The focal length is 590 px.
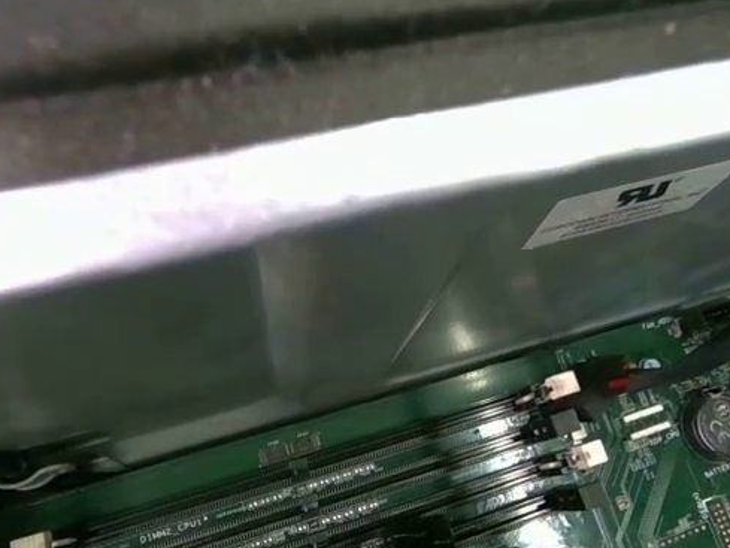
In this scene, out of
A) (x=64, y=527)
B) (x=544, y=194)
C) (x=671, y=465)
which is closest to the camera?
(x=544, y=194)

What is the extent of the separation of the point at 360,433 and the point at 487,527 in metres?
0.045

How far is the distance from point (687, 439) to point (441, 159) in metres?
0.189

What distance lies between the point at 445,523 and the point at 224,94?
0.155 m

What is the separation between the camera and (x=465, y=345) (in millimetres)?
152

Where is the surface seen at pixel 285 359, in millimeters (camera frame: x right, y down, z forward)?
(-15, 17, 114)

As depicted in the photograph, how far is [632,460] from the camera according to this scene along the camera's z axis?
0.178 m

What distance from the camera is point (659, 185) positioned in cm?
7.9

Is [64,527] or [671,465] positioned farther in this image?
[671,465]

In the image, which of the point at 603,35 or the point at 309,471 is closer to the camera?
the point at 603,35

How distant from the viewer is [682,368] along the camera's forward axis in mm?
143

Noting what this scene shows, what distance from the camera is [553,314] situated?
14.9 centimetres

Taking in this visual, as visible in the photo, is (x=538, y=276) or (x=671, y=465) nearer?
(x=538, y=276)

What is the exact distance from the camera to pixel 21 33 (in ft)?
0.100

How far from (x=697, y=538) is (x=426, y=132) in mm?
191

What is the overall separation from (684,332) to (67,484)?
0.196 metres

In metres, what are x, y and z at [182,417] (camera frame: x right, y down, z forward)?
(-0.045, 0.036, 0.146)

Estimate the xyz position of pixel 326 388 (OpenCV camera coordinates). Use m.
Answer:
(-0.010, 0.029, 0.148)

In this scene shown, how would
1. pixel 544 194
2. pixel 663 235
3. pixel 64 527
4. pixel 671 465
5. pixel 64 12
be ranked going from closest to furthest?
1. pixel 64 12
2. pixel 544 194
3. pixel 663 235
4. pixel 64 527
5. pixel 671 465

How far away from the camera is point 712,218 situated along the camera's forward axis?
0.105 meters

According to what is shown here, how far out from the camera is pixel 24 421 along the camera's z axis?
112 mm

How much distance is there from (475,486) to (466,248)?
0.359 ft

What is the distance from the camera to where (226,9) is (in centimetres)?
3.2
